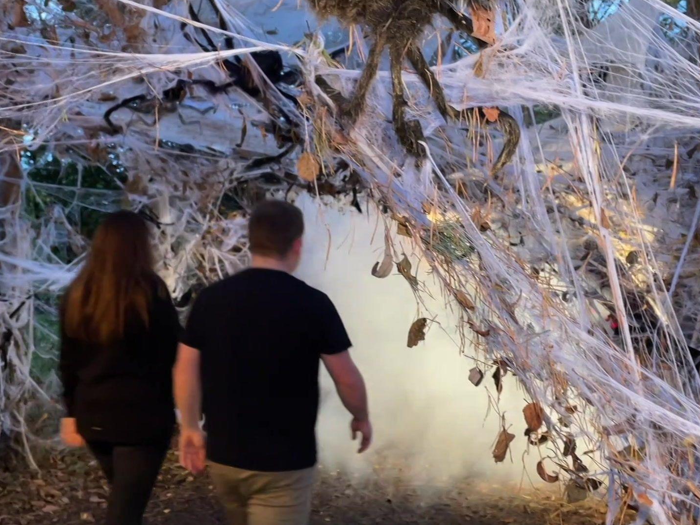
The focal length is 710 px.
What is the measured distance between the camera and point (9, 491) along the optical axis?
16.3ft

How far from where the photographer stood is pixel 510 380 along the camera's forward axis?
5239 millimetres

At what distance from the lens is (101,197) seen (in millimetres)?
5911

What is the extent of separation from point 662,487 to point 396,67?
194cm

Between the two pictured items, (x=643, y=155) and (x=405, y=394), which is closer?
(x=643, y=155)

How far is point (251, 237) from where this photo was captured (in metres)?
2.43

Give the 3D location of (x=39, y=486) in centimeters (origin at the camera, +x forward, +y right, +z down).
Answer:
(510, -216, 156)

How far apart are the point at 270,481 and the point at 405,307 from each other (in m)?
3.64

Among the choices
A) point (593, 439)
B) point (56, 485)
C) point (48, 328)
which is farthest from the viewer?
point (48, 328)

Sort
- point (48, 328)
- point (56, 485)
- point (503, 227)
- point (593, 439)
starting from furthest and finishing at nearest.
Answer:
point (48, 328) → point (56, 485) → point (503, 227) → point (593, 439)

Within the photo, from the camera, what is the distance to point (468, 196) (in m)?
3.29

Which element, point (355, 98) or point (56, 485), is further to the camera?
point (56, 485)

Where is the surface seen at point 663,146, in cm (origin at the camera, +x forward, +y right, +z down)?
(451, 202, -75)

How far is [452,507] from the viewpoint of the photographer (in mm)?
4747

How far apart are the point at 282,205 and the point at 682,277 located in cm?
293

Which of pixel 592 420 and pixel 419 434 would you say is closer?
pixel 592 420

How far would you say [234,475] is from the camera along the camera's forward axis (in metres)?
2.40

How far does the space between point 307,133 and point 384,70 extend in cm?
55

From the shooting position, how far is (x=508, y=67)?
3047 millimetres

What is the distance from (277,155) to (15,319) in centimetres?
209

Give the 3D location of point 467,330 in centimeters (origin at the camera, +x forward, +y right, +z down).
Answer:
(370, 61, 36)

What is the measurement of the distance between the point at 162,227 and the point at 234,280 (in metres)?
3.29

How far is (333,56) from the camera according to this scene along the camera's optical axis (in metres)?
3.69
